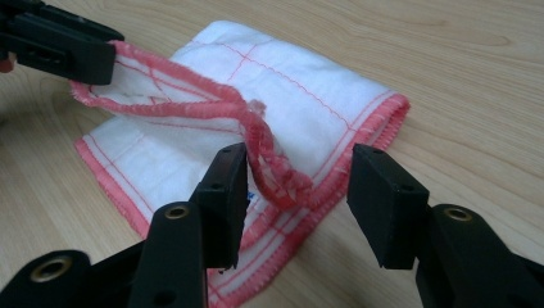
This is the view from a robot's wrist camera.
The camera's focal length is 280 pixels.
The spot at pixel (x=534, y=161) appears at a camera distance of 0.137 m.
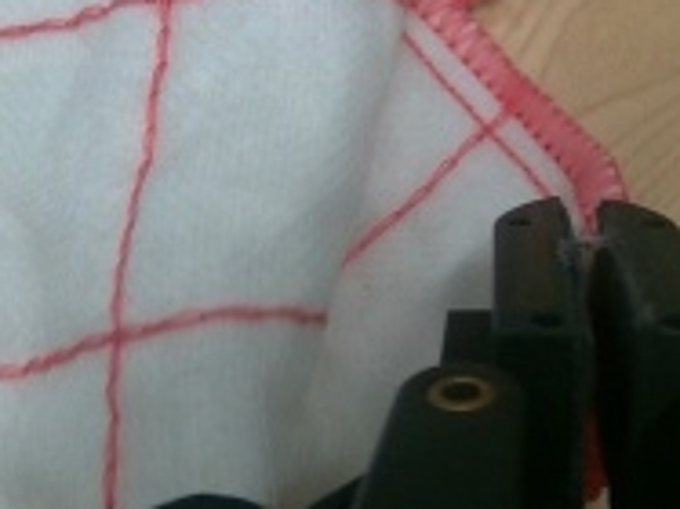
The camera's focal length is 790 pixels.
The spot at pixel (x=427, y=481) appears at a camera distance of 0.060 m.
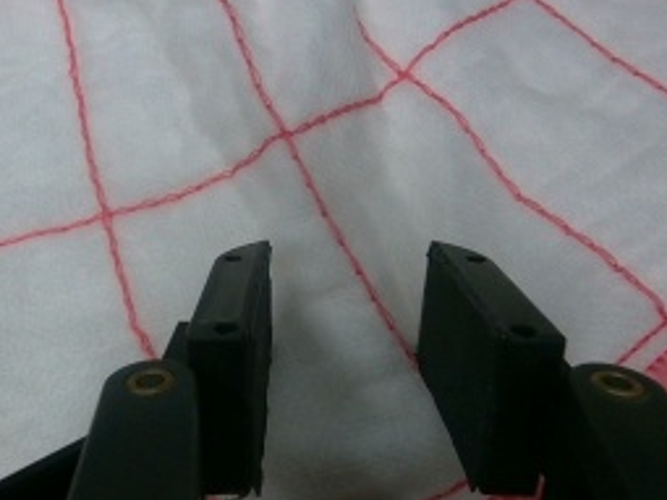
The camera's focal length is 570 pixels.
The spot at pixel (x=19, y=35) appears at a camera distance of 0.148 m.
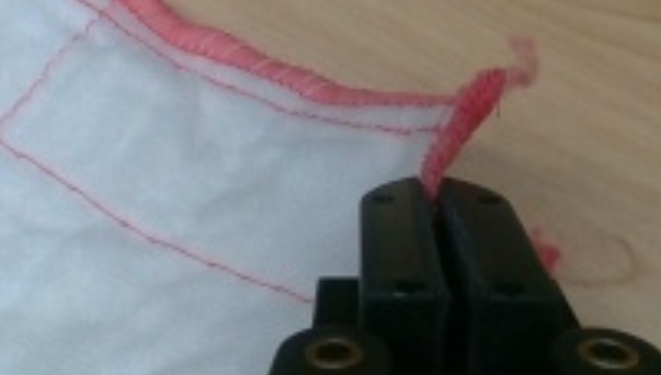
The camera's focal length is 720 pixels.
The spot at pixel (x=47, y=258) appears at a camera distance of 0.140 m.
